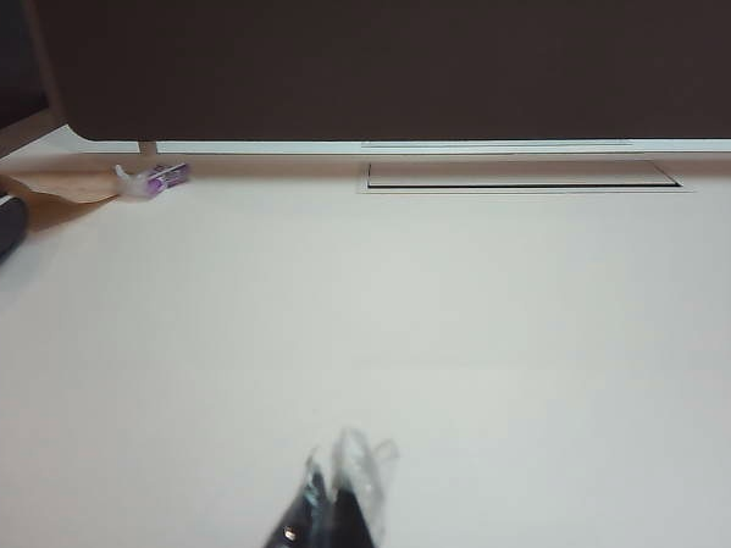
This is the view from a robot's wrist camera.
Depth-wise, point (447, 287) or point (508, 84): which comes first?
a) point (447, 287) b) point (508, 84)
a)
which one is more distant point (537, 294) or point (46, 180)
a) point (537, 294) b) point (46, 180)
b)
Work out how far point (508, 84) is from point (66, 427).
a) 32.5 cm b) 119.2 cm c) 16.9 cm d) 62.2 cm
d)
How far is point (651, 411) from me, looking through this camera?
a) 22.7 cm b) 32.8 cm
b)
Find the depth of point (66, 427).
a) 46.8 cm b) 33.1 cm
b)
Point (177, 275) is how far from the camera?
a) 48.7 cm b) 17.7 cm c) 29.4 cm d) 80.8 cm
a)
